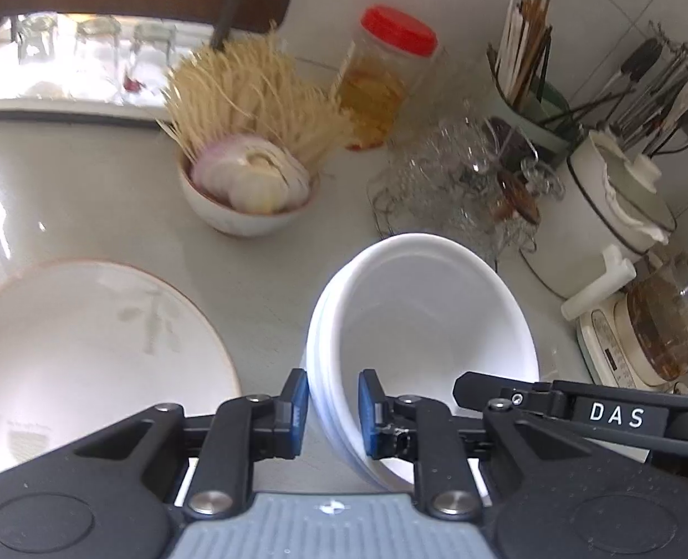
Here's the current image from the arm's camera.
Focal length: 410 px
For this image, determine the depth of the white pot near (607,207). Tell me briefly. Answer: Looks like 40.9 cm.
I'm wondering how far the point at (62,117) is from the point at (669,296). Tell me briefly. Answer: ~74.1 cm
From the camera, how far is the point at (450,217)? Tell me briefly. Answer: About 36.0 cm from the camera.
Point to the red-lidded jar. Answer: (380,85)
